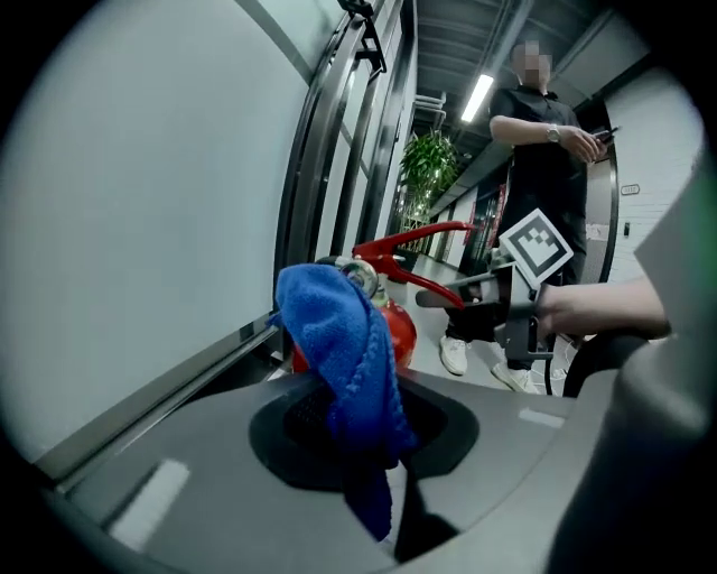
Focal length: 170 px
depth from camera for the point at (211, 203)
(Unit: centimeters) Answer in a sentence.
In this image, the depth of the point at (211, 203) is roughly 19.9 centimeters.
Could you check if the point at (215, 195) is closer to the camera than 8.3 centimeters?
Nope.
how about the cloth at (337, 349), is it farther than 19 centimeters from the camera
Nope.
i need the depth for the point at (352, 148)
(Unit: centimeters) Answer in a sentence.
From the viewpoint of this photo, the point at (352, 148) is 48.3 centimeters away.
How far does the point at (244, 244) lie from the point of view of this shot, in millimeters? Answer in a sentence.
The point at (244, 244) appears at a camera distance of 293 millimeters.
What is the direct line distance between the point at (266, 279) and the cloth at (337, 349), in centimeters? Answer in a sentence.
The estimated distance from the cloth at (337, 349) to the point at (266, 279) is 36.4 centimeters.
